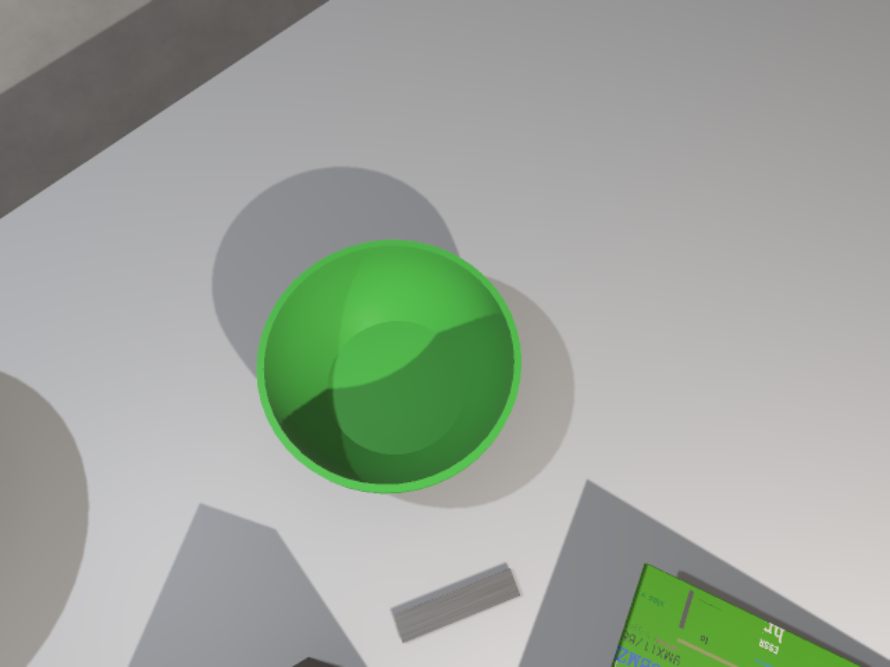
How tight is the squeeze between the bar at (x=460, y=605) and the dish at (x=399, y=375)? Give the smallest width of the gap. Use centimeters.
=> 6.2cm
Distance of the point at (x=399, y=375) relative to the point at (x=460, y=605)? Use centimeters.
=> 13.4cm
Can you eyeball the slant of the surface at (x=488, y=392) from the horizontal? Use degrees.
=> 59°
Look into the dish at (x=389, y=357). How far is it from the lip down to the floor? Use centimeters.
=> 5.5cm
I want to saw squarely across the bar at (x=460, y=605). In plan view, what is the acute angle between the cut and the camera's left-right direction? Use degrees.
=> 69°
